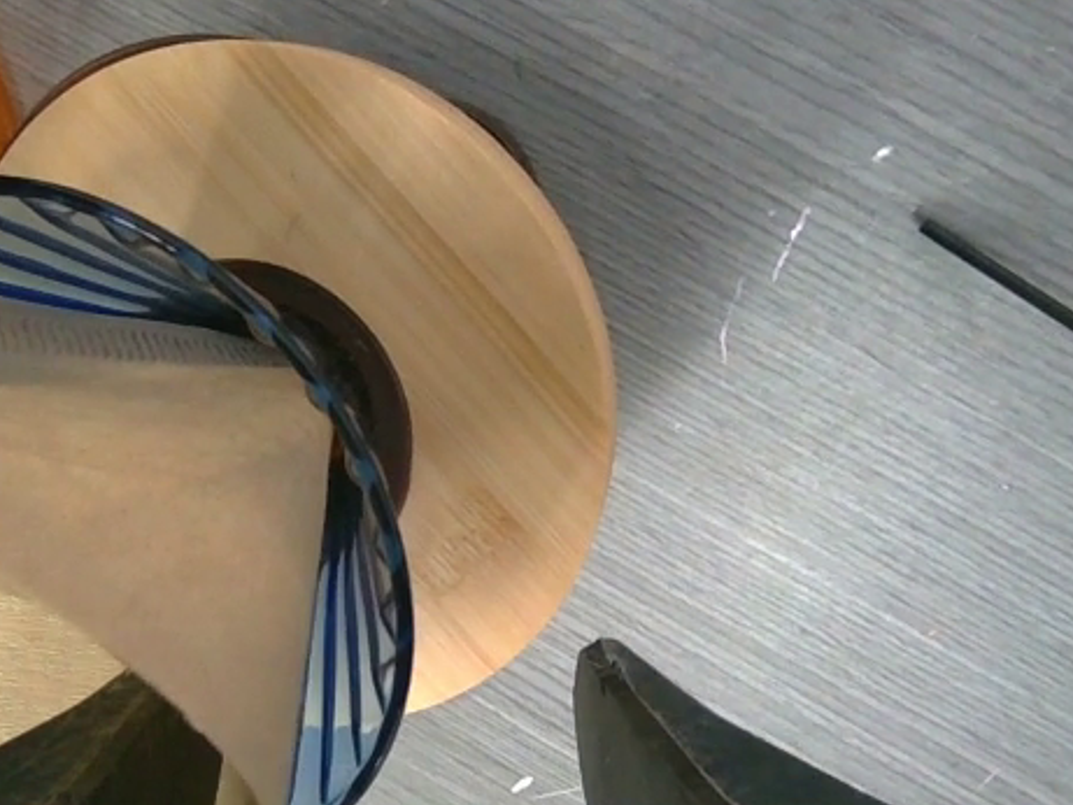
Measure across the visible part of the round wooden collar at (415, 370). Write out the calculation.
Physical size: about 10.4 cm
Edge pixels: (167, 45), (574, 577)
Size in the image = sqrt((574 - 167)^2 + (577 - 45)^2) = 670 px
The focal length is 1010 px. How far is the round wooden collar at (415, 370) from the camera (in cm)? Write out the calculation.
Depth = focal length * physical size / size in the image = 1010 * 10.4 / 670 = 15.7 cm
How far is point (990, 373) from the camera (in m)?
0.222
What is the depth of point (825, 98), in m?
0.209
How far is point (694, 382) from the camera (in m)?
0.242
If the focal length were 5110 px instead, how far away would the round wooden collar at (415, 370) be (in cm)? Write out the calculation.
Depth = focal length * physical size / size in the image = 5110 * 10.4 / 670 = 79.3 cm
